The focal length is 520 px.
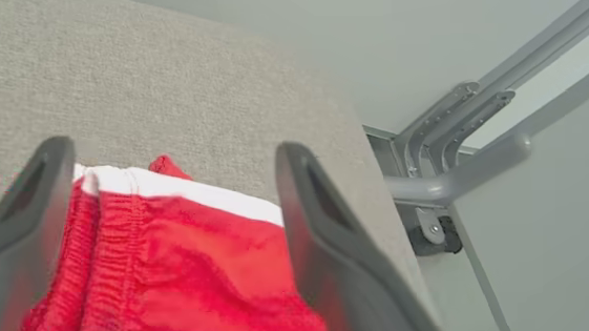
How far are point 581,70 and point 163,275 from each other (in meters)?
0.741

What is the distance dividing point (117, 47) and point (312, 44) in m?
0.481

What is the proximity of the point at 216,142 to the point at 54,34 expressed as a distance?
0.128 m

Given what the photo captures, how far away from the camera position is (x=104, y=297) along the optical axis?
7.60 inches

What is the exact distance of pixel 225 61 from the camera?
389mm

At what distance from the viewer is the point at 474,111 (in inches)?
36.12

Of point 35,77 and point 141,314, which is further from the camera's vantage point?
point 35,77

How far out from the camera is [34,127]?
0.838ft

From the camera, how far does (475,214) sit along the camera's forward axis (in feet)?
2.791

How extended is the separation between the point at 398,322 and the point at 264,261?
0.545ft

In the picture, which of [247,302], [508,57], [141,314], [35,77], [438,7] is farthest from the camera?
[508,57]

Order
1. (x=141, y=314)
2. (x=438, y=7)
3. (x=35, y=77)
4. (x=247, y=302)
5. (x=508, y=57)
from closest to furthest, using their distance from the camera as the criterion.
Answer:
(x=141, y=314), (x=247, y=302), (x=35, y=77), (x=438, y=7), (x=508, y=57)

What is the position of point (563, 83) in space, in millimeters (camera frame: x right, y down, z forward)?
(367, -117, 802)

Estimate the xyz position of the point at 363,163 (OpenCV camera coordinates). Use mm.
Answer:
(49, -3, 408)

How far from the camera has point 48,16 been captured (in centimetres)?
31.3

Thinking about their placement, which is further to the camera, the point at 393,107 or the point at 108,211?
the point at 393,107

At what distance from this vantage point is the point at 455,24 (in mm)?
804

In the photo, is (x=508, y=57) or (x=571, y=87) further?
(x=508, y=57)

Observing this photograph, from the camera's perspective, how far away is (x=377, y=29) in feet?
2.563

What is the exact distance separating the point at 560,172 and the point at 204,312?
681 mm

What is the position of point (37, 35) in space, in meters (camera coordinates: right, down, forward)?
(-0.161, -0.083, 0.296)

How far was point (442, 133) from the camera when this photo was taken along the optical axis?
3.142ft

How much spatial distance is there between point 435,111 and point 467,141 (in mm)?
72
